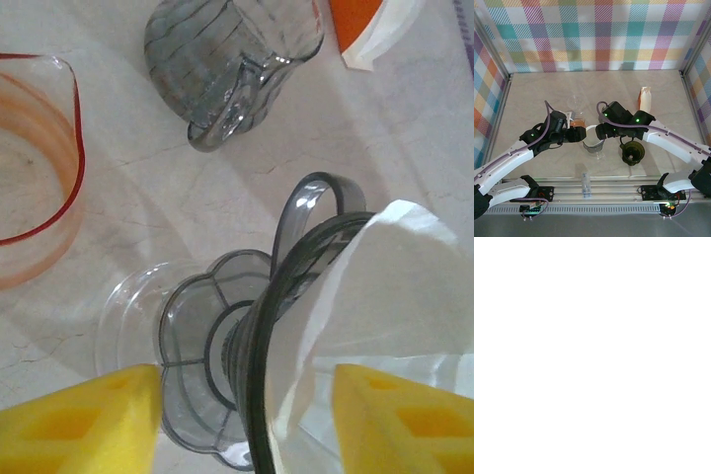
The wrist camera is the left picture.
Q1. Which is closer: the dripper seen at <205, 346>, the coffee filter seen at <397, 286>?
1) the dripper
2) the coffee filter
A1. 2

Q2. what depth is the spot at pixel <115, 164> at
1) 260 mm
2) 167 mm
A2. 1

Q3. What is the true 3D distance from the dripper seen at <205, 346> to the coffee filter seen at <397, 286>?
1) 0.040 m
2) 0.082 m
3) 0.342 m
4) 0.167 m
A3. 2

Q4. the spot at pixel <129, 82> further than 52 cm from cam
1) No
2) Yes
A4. 1

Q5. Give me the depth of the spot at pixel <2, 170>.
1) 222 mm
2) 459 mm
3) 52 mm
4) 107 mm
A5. 1

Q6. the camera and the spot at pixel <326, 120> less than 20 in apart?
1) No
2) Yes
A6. 2

